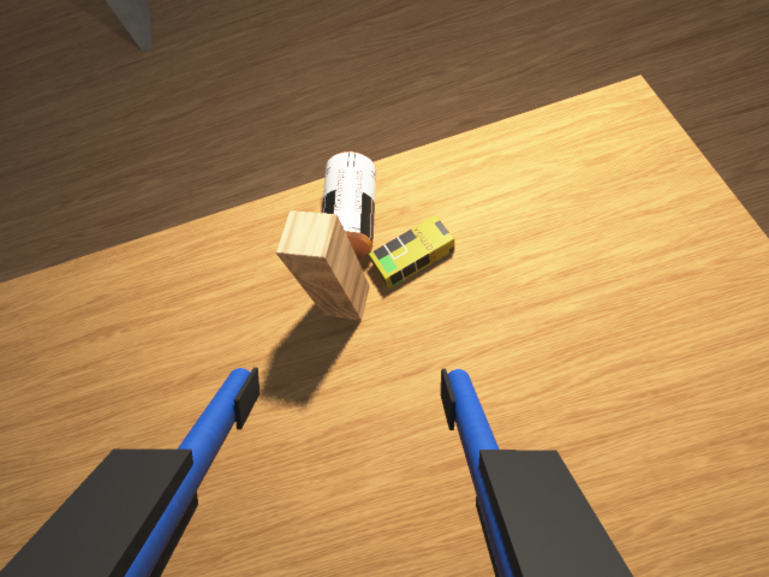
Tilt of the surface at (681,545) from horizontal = 0°
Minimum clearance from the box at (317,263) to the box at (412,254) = 0.018 m
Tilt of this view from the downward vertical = 26°
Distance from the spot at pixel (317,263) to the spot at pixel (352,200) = 0.150 m
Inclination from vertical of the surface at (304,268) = 0°
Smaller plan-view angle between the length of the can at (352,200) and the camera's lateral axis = 88°
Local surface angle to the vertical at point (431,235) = 90°
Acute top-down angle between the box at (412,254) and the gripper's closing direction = 30°
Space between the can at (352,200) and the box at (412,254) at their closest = 0.005 m
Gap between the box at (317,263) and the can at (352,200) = 0.029 m
